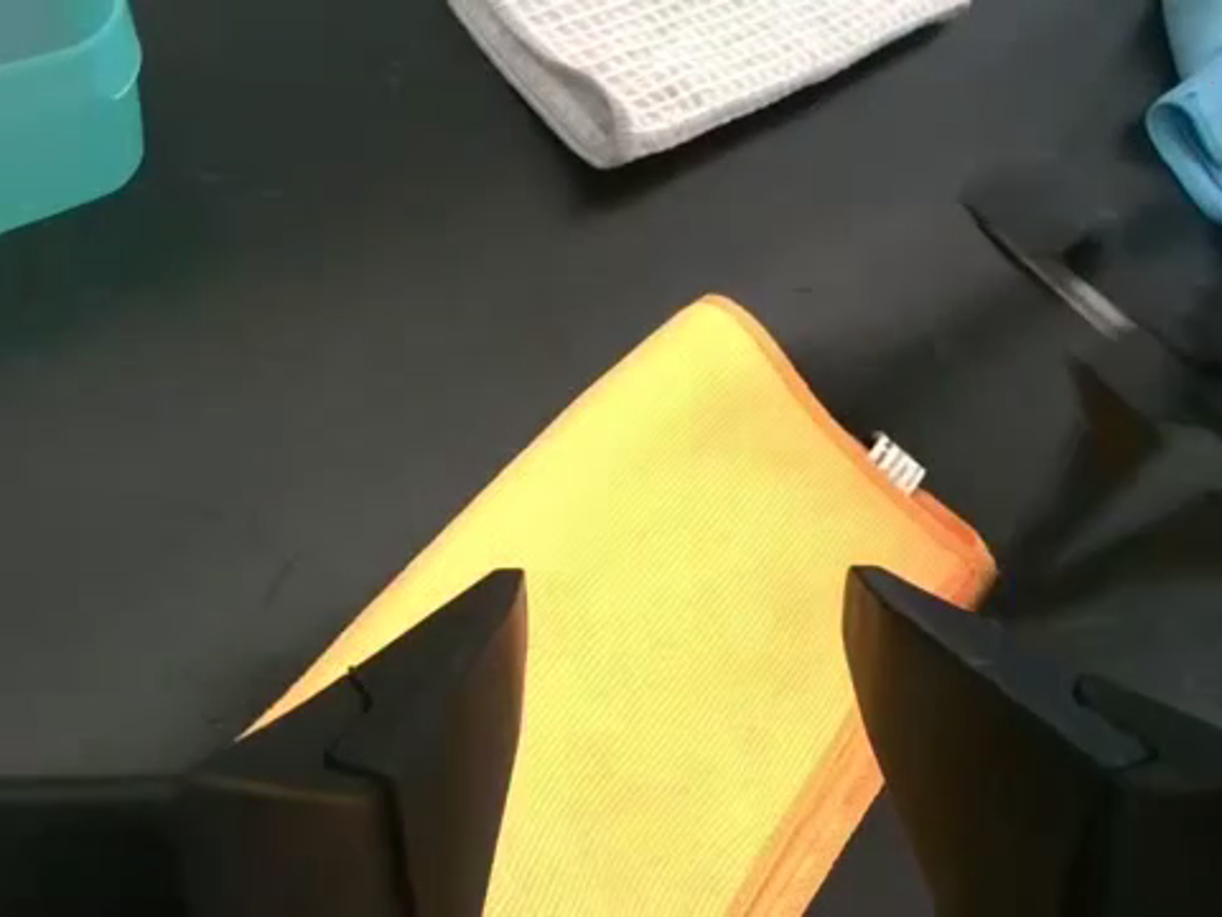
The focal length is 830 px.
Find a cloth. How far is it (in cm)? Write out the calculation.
Position in the image: (686, 513)
Edges: (478, 495), (841, 845)
Size in the image = √((841 − 478)² + (845 − 495)²) = 504 px
Physical size ≈ 15.8 cm
Distance from the camera = focal length × physical size ÷ size in the image = 830 × 15.8 ÷ 504 = 26.0 cm
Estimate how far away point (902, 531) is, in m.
0.290
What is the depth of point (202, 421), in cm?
23.1
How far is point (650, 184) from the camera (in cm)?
29.4
